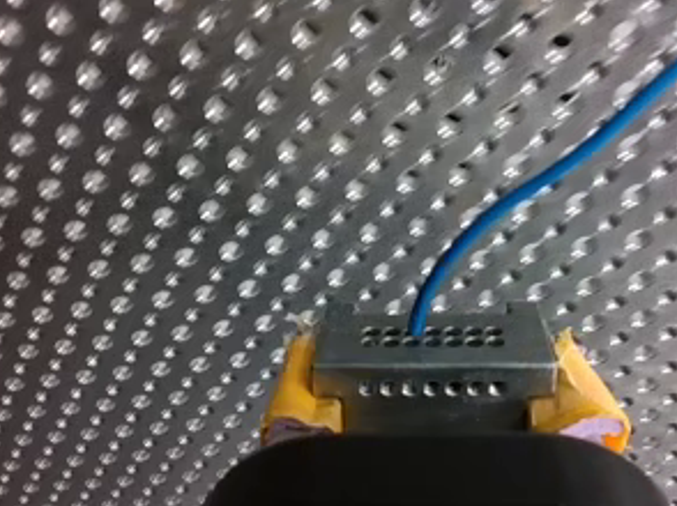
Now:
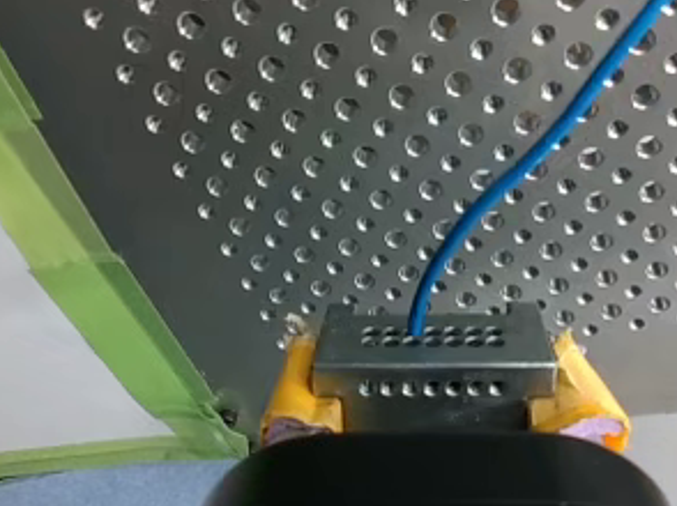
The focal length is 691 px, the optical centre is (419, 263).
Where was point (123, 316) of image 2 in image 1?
out of view
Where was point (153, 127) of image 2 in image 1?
out of view
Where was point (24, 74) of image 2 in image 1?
out of view
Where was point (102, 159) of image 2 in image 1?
out of view
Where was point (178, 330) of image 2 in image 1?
out of view
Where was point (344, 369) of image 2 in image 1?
moved
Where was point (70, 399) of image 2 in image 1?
out of view
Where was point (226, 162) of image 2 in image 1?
out of view
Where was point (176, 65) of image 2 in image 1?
out of view
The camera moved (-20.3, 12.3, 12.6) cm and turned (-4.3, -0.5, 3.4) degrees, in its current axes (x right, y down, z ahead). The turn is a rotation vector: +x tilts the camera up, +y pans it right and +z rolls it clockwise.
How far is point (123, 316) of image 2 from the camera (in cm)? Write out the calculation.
Same point in image 1: out of view, so can't triangulate
Estimated depth ≈ 32.5 cm
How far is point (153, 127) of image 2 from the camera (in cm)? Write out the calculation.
Same point in image 1: out of view, so can't triangulate
Estimated depth ≈ 25.7 cm
